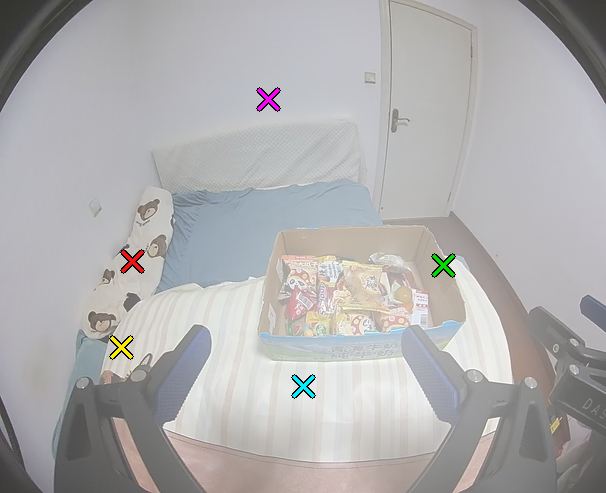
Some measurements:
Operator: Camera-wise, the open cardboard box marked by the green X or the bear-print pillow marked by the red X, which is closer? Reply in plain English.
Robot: Going with the open cardboard box.
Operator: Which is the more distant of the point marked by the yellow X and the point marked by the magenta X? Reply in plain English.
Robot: The point marked by the magenta X is farther.
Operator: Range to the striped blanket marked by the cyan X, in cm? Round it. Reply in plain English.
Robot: Estimated at 36 centimetres.
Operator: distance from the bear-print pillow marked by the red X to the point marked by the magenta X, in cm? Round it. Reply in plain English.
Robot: Roughly 132 centimetres in a straight line.
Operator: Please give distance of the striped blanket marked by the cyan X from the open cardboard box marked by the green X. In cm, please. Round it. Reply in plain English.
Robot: It's about 35 centimetres.
